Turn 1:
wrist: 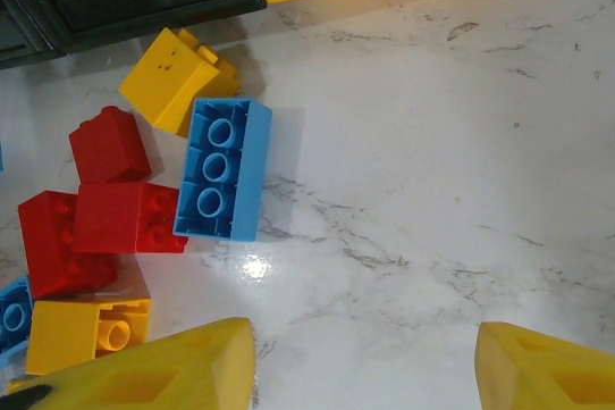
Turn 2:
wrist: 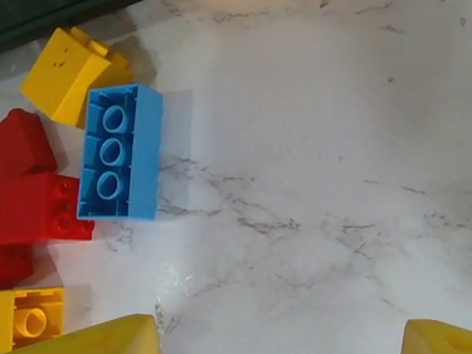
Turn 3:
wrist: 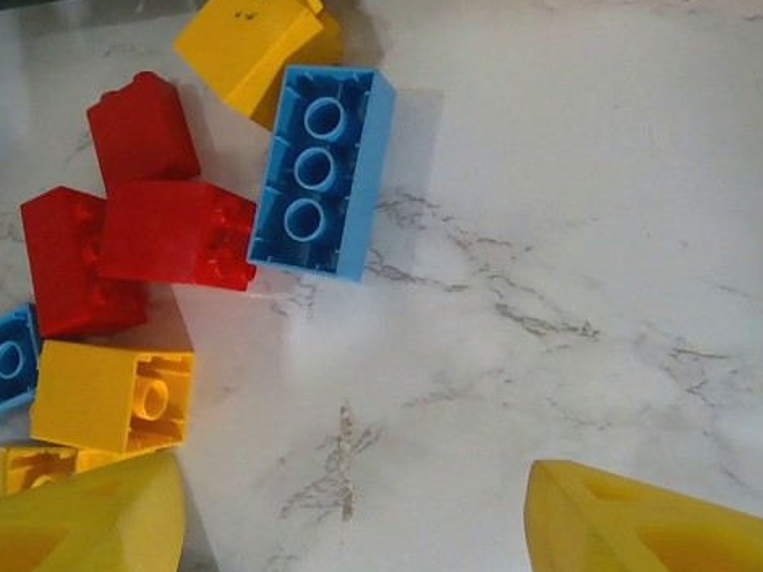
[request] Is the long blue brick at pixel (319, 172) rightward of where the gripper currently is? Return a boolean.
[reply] False
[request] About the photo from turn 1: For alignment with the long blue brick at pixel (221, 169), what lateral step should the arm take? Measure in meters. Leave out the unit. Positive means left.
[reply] 0.068
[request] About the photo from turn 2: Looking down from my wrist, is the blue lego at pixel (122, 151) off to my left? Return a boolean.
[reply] True
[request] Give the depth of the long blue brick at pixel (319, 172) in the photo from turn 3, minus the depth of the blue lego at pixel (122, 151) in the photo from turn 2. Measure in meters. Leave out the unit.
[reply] -0.031
